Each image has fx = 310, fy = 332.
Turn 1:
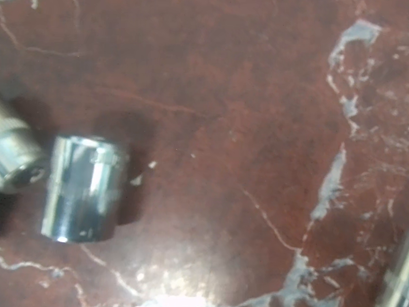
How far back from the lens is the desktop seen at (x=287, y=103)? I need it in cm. Measured from the camera, the desktop seen at (x=287, y=103) is 9.2 cm away.
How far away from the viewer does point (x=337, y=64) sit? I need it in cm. Point (x=337, y=64) appears at a camera distance of 8.7 cm.
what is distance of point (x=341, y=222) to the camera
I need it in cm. The camera is separated from point (x=341, y=222) by 8.6 cm.
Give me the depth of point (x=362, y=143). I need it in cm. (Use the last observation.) Along the camera's viewing axis, point (x=362, y=143) is 8.5 cm out.
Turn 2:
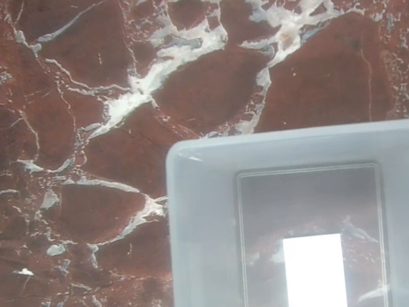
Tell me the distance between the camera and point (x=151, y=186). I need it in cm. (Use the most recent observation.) Point (x=151, y=186) is at a depth of 22.4 cm.
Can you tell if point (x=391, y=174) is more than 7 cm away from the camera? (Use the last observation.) yes
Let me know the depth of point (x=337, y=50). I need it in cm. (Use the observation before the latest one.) Relative to the camera, point (x=337, y=50) sits at a depth of 8.7 cm.
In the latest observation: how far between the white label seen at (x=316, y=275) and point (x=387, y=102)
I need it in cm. In the real scene, the white label seen at (x=316, y=275) and point (x=387, y=102) are separated by 10.8 cm, point to point.
